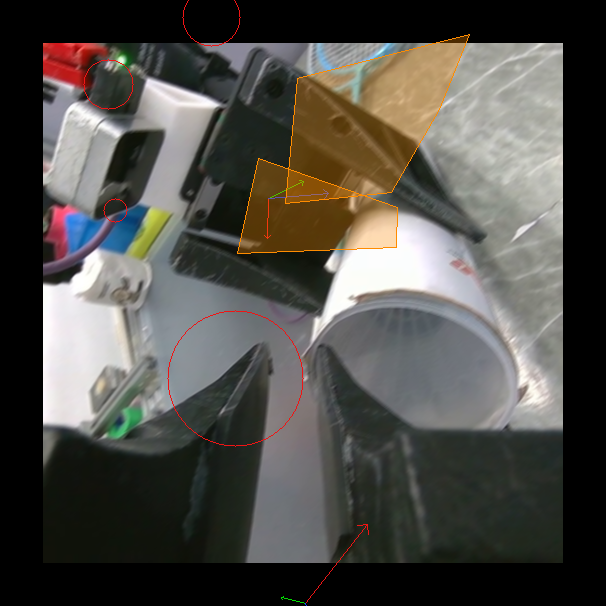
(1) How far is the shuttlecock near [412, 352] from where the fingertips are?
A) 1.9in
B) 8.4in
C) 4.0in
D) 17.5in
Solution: A
